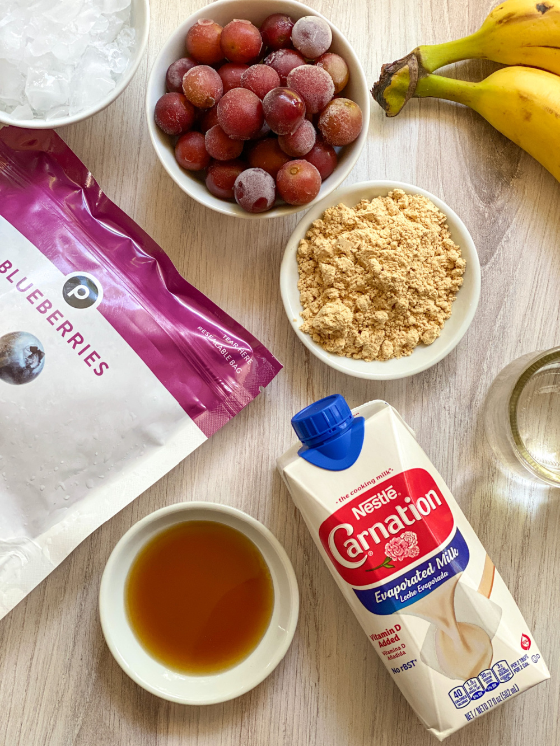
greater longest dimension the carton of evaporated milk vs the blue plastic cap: the carton of evaporated milk
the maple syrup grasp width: 8.7 cm
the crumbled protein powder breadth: 9.9 cm
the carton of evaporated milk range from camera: 37.5 cm
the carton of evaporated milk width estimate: 7.3 cm
